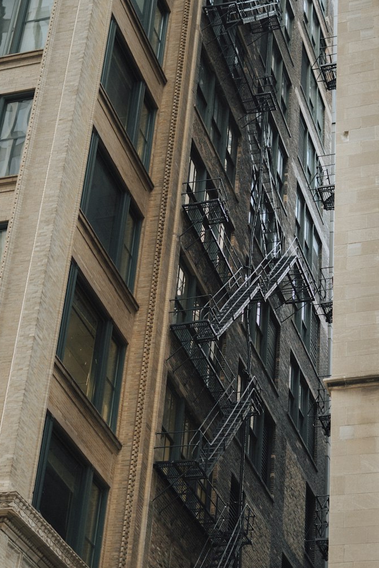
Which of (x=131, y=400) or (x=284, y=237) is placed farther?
(x=284, y=237)

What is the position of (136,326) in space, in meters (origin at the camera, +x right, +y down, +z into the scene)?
(-1.50, 1.22, 33.28)

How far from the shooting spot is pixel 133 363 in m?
32.5

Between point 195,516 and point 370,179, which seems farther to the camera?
point 195,516

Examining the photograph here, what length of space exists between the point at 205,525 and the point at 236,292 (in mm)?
8210

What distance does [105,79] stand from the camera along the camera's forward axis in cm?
3320

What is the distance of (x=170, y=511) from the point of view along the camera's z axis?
3299 cm

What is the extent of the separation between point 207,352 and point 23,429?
13819mm

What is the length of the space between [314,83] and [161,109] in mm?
28216

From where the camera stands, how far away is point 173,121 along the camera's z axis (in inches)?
1472

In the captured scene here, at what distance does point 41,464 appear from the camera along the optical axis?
2617 cm

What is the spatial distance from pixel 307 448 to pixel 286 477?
4.87 metres

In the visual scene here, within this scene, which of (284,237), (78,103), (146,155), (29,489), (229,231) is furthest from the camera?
(284,237)

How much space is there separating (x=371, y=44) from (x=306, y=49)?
32.3m

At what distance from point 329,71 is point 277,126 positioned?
12.5 metres

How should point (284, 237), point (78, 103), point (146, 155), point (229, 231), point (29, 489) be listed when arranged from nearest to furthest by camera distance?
point (29, 489)
point (78, 103)
point (146, 155)
point (229, 231)
point (284, 237)

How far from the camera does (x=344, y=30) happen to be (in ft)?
105

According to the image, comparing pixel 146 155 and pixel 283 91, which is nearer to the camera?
pixel 146 155

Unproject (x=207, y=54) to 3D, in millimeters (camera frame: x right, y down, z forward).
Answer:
(654, -8296, 42755)

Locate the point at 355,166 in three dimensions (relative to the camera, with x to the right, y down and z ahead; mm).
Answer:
(4105, -2899, 29110)

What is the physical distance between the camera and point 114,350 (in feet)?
106

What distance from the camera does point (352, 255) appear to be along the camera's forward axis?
90.7ft

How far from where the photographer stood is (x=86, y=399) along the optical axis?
2885cm
